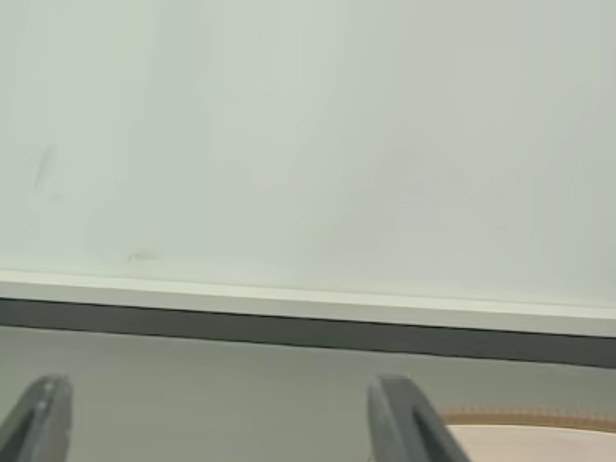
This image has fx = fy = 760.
How far does point (459, 110) lie from the point of view of this shot? (in cm)
=> 62.9 cm
What depth does the camera see point (512, 257) at? (in cm)
=> 70.5 cm
What depth does the camera see point (579, 122) at? (in cm)
=> 63.6 cm
Point (459, 110) and point (371, 213): distance? (in cm)
=> 11.1 cm
Let me know the depth of point (527, 387). (in cm)
=> 73.5 cm
